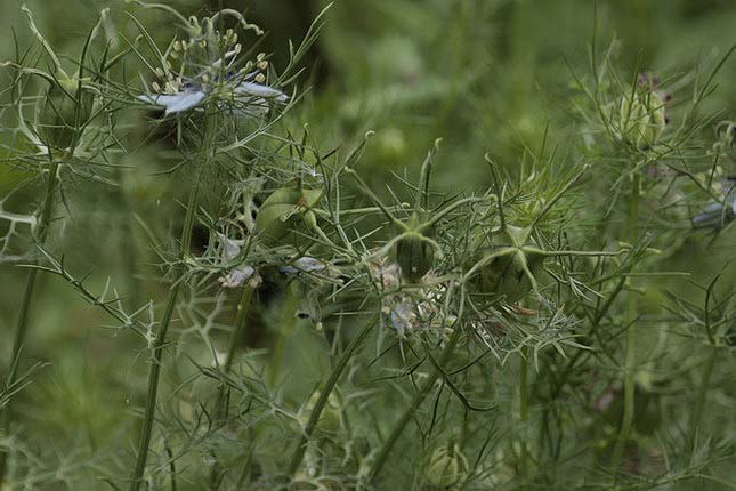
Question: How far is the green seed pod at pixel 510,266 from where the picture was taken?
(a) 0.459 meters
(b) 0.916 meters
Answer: (a) 0.459 meters

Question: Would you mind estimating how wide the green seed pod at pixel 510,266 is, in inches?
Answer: 0.6 inches

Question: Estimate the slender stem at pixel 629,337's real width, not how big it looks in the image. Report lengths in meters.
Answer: 0.003 meters

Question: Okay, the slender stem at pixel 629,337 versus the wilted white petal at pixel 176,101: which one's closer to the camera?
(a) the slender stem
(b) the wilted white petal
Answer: (b) the wilted white petal

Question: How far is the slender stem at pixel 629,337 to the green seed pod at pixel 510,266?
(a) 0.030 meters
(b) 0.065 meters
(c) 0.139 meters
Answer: (c) 0.139 meters

